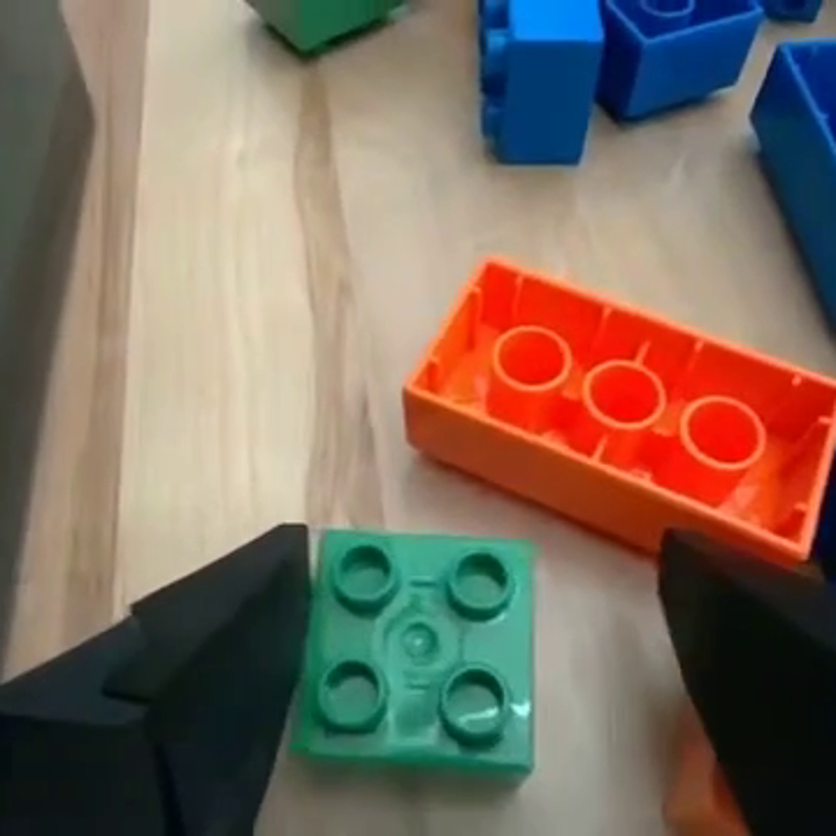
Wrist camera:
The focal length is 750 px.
1. Which direction, right or left, would a robot push the green block @ x=416, y=669 to get it to the orange block @ x=618, y=416?
Right
2. Judging by the photo, is the green block @ x=416, y=669 more to the left or more to the right than the larger blue brick @ x=542, y=38?
Left
3. So if the arm pushes the gripper 4.7cm forward, do the fingertips end up past the larger blue brick @ x=542, y=38 or not? Reply YES or NO.
NO
4. Would you say the larger blue brick @ x=542, y=38 is farther from the viewer than the green block @ x=416, y=669, or closer to the viewer?
Farther
5. In this photo, which way must the green block @ x=416, y=669 travel vertically to reach the larger blue brick @ x=542, y=38: up or down?
Up
